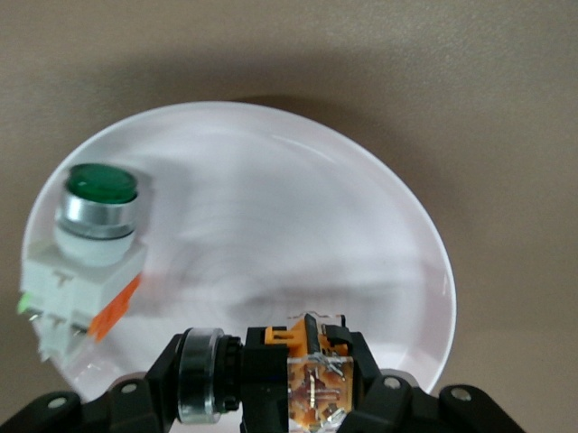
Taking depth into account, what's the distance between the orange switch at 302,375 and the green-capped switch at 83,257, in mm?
91 mm.
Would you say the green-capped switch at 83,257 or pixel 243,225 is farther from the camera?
Pixel 243,225.
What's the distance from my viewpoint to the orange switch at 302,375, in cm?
12 cm.
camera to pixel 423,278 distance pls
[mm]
146 mm.
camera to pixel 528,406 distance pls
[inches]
7 in.
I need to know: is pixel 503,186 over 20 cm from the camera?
No.
